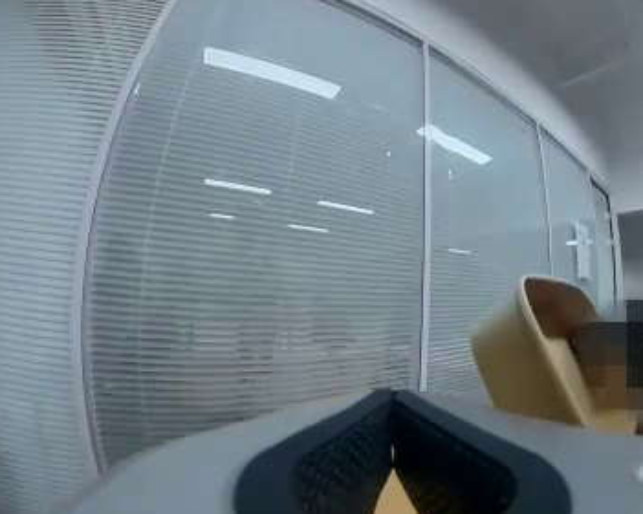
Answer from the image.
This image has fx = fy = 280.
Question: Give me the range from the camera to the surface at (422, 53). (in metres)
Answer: About 1.164 m from the camera.

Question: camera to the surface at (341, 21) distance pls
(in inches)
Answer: The camera is 40.2 in from the surface at (341, 21).

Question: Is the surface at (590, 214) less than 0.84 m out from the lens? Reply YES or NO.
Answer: NO

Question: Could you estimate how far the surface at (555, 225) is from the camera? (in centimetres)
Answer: Roughly 149.3 cm from the viewpoint.

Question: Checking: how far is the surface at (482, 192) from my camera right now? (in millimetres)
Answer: 1214 mm from the camera.

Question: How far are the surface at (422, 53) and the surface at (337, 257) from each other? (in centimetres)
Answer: Estimated: 116.1 cm.

